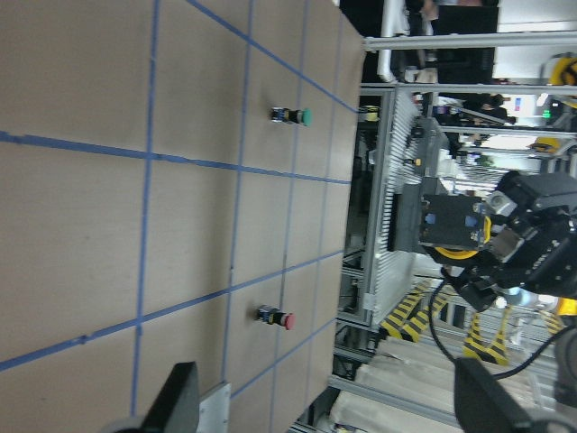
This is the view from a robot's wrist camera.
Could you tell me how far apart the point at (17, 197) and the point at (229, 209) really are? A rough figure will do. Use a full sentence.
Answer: The distance from the point at (17, 197) to the point at (229, 209) is 0.41m.
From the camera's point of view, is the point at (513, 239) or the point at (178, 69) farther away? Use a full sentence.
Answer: Of the point at (178, 69) and the point at (513, 239), the one sitting further away is the point at (178, 69).
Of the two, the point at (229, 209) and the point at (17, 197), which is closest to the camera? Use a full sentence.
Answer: Comparing how far the point at (229, 209) and the point at (17, 197) are from the camera, the nearer is the point at (17, 197).
